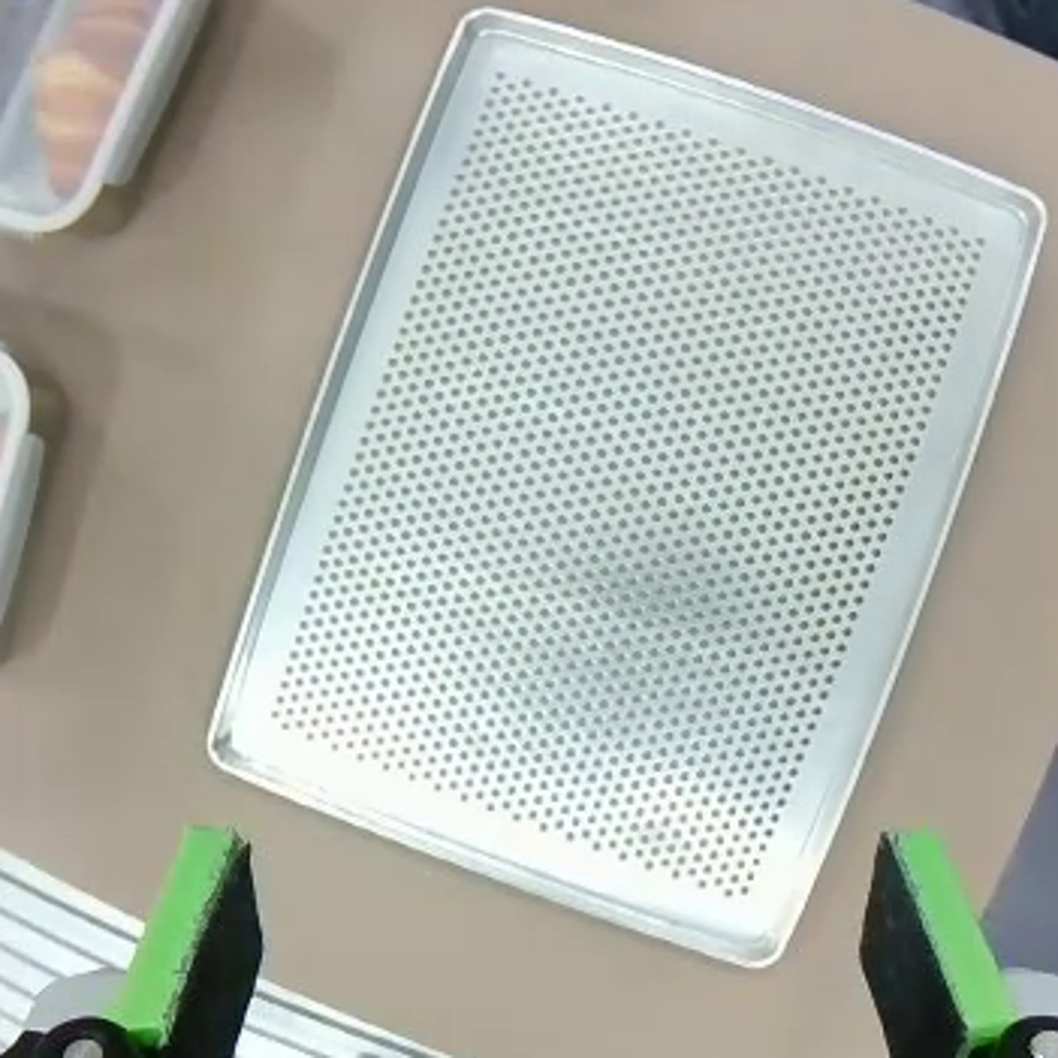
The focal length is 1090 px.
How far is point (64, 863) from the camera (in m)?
0.55
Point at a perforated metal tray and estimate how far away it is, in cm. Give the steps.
Position in the image: (652, 462)
Opposite edges: (487, 874), (766, 91)
Apparent size = sqrt((766 - 487)**2 + (874 - 91)**2) = 831 px
True size ~ 41.3 cm
Distance = focal length * true size / apparent size = 1090 * 41.3 / 831 = 54.2 cm
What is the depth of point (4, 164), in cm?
53.7
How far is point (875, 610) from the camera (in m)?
0.51
